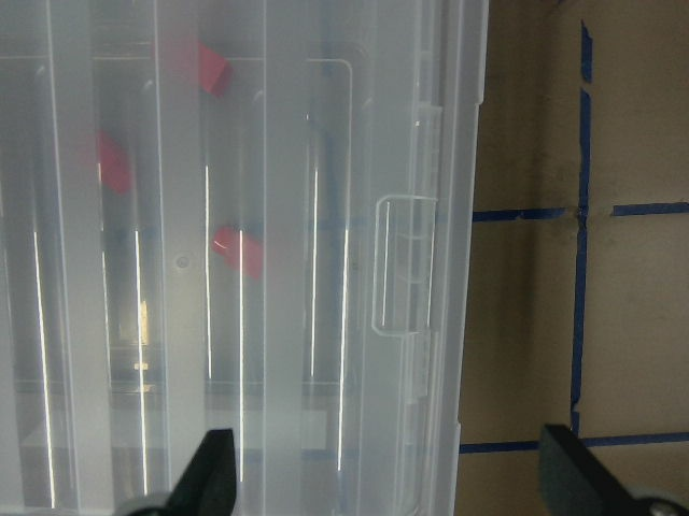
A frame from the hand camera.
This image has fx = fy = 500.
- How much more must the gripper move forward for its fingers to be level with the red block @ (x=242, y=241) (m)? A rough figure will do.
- 0.15 m
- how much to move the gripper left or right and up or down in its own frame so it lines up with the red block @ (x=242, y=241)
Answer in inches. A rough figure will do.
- left 3 in / up 2 in
